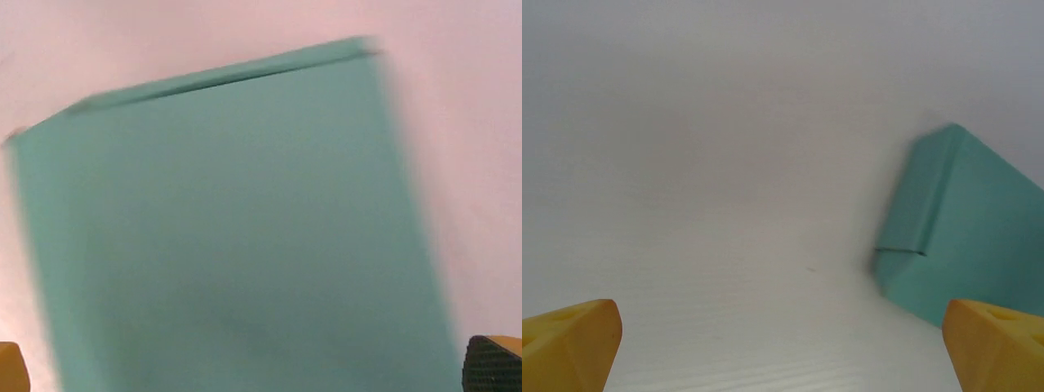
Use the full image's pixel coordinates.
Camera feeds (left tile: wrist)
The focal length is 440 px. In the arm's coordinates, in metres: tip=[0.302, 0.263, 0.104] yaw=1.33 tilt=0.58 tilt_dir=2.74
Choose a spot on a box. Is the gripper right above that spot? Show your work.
Box: pixel (227, 266)
Going straight down, the gripper lands at: (233, 312)
Gap right in the image ≈ -0.002 m
Gap up in the image ≈ 0.018 m
Image right, in the arm's axes = (cos(yaw), sin(yaw)) = (cos(1.33), sin(1.33)) = (0.238, 0.971)
Image up, in the arm's axes = (-sin(yaw), cos(yaw)) = (-0.971, 0.238)
Move = gap right × image right + gap up × image up = -0.002 × (0.238, 0.971) + 0.018 × (-0.971, 0.238) = (-0.018, 0.002) m
Target = tip + move = (0.302, 0.263) + (-0.018, 0.002) = (0.284, 0.265) m
Distance to move = √((-0.018)² + 0.002²) = 0.018 m
Lined up (within 0.02 m)? 0.018 < 0.02, so yes
